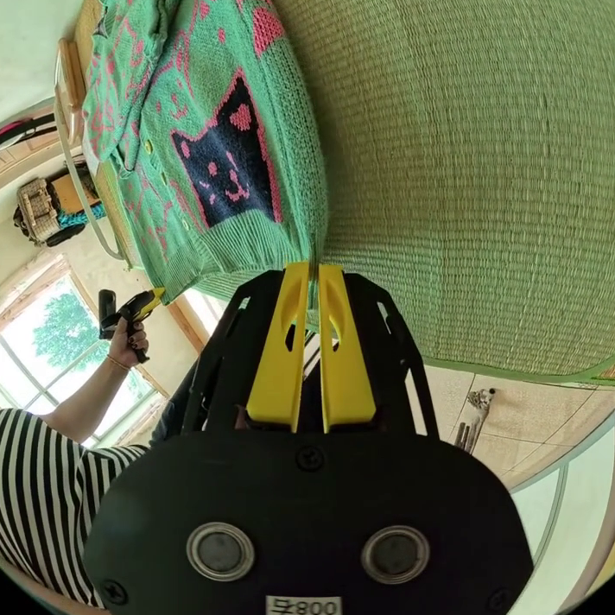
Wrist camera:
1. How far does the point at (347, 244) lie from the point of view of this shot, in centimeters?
20.9 cm
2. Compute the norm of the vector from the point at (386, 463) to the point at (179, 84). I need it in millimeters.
388 mm
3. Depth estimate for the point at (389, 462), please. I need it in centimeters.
4.9 cm
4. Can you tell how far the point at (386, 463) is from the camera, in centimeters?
4.9 cm
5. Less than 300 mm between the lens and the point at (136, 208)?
no
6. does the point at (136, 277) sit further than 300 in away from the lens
no
